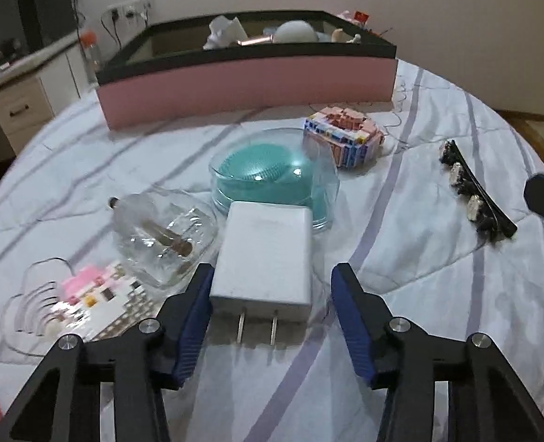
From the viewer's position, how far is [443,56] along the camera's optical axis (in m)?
1.373

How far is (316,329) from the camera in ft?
0.362

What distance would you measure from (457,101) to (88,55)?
55.76 inches

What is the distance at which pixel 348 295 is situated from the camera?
0.095 meters

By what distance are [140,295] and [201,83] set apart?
7.26 inches

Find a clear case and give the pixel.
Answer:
[274,176]

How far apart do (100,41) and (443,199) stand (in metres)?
1.556

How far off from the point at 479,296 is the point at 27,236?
0.267 metres

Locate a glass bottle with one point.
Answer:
(166, 236)

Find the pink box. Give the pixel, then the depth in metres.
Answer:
[246,89], 0.228 metres

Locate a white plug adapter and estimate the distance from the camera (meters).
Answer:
[262,262], 0.112 meters

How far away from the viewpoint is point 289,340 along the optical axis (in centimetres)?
10.7

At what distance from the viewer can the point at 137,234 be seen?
13.8cm

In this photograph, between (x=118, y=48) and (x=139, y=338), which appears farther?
(x=118, y=48)

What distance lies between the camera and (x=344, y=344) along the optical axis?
0.105 meters

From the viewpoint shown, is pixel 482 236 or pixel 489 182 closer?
pixel 482 236

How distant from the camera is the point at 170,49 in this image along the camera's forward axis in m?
0.362

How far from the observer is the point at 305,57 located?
0.213 m

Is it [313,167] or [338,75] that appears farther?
[338,75]

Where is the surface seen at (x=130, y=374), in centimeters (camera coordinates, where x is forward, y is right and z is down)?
(5.8, -3.5, 3.9)

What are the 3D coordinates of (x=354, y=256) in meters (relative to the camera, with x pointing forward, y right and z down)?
(0.134, 0.040, 0.017)
